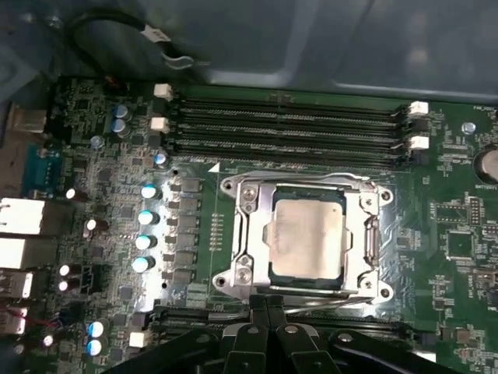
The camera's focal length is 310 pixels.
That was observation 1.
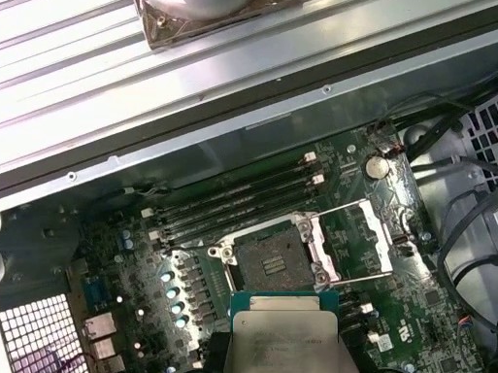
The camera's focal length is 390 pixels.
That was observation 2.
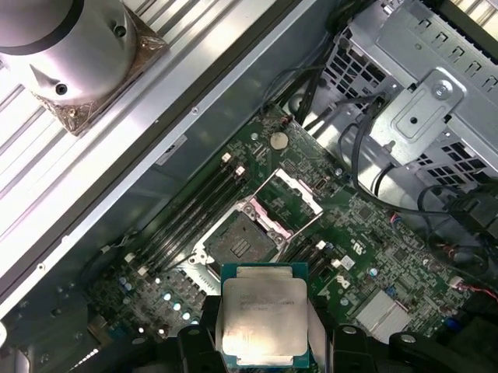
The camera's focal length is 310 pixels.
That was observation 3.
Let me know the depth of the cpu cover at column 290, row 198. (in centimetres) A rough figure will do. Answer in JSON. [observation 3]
{"value_cm": 34}
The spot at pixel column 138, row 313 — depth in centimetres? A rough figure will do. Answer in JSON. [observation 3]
{"value_cm": 33}
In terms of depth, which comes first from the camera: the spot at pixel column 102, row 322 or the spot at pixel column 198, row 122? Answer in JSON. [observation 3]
{"value": "spot at pixel column 198, row 122"}
